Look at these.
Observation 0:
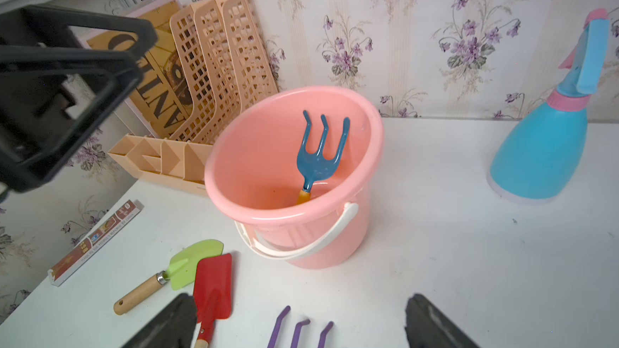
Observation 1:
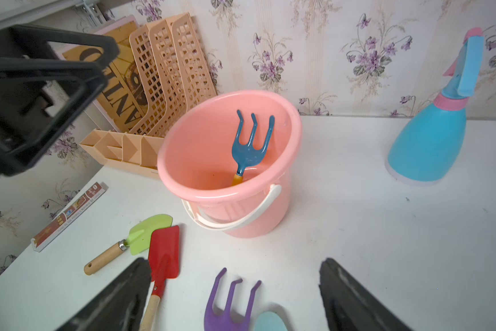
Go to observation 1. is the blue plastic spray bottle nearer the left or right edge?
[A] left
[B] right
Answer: [B]
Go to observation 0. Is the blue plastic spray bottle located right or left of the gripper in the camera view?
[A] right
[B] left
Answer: [A]
